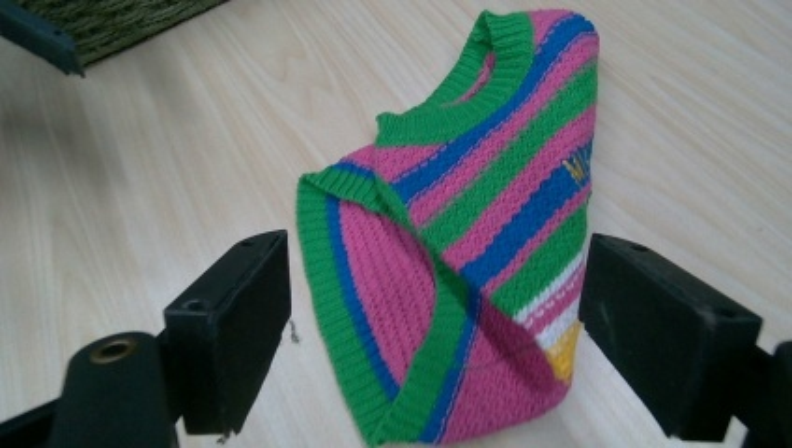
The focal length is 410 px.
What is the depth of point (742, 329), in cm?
6.0
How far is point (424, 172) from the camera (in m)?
0.212
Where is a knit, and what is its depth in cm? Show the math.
Location: (441, 217)
Opposite edges: (298, 219), (585, 232)
Span in the image = sqrt((585 - 298)^2 + (232 - 219)^2) = 287 px
True span: about 14.5 cm
Distance = focal length * true span / span in the image = 410 * 14.5 / 287 = 20.7 cm
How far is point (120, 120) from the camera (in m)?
0.282
